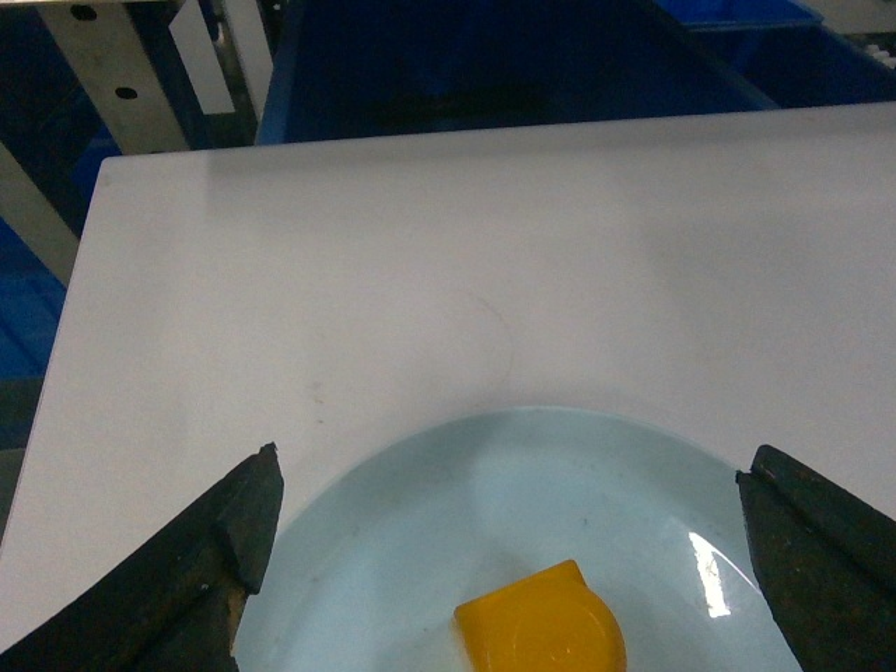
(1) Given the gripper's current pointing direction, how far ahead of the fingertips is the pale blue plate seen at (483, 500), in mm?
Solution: 51 millimetres
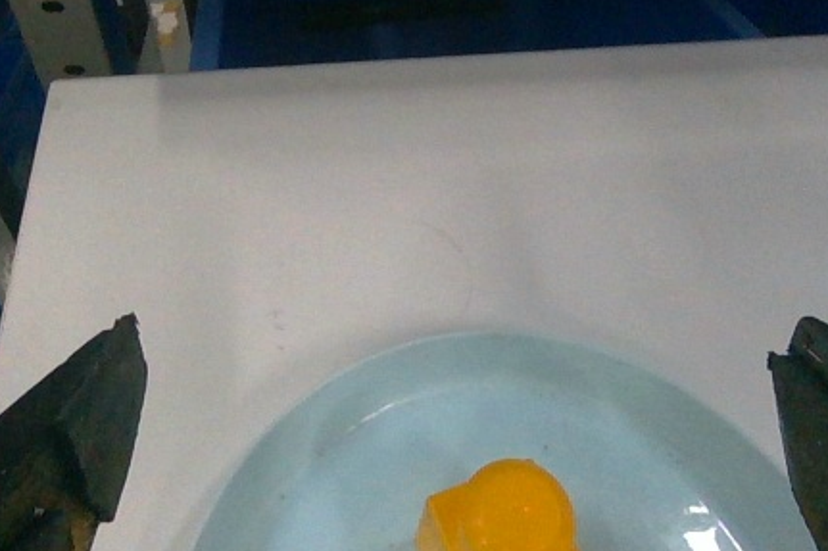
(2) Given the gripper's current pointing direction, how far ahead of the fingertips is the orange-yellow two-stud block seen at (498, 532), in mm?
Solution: 32 millimetres
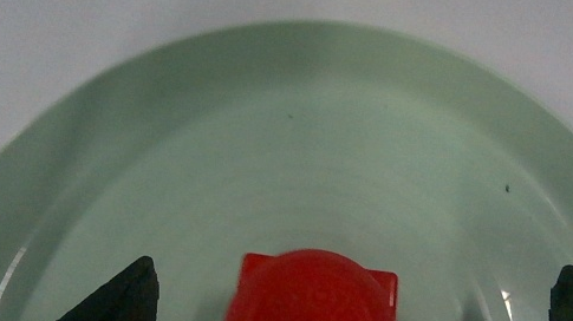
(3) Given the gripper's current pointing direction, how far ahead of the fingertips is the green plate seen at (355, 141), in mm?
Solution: 56 millimetres
